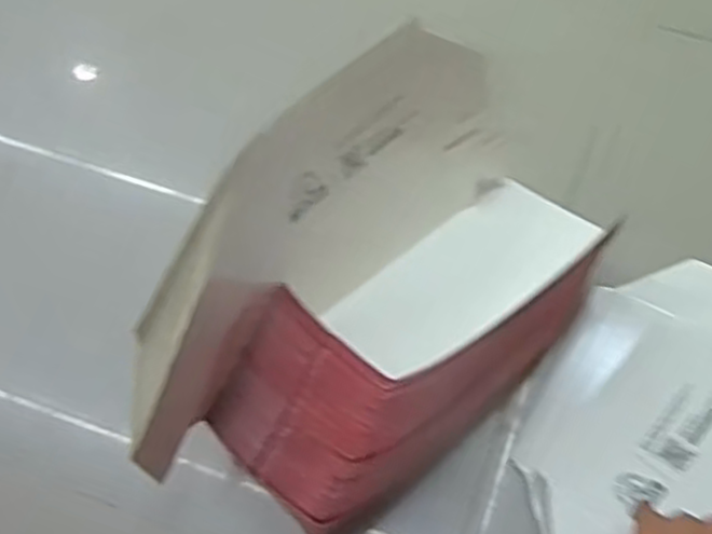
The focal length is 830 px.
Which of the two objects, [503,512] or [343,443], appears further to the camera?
[503,512]

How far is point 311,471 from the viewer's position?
1.889 ft

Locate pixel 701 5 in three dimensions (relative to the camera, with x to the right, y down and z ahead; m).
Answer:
(0.377, -0.285, 0.891)

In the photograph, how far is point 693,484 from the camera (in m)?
0.60

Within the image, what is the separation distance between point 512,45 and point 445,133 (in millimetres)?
1014

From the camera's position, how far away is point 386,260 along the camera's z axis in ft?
2.22

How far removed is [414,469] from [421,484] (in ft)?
0.17

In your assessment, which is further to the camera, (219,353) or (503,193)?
(503,193)

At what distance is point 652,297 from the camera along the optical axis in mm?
684

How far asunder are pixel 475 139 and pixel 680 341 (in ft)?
0.78

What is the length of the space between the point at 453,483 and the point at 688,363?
0.698 feet

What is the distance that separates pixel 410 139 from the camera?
0.64 meters

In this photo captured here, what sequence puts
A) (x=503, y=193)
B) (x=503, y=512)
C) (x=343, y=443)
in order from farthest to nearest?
(x=503, y=193) → (x=503, y=512) → (x=343, y=443)

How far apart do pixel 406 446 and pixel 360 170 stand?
0.657 ft

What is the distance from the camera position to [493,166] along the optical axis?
2.321ft

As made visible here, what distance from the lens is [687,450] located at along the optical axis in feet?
2.02

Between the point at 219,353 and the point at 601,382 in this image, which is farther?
the point at 601,382

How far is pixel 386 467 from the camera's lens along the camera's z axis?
0.58 metres

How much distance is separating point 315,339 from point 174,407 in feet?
0.34

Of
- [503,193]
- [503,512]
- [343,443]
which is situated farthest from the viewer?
[503,193]

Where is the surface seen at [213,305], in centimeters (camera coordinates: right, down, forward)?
(-9.2, 2.5, 54.8)

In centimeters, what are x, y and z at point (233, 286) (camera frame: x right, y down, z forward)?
(-8.0, 1.3, 55.5)

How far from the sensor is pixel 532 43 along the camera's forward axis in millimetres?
1656
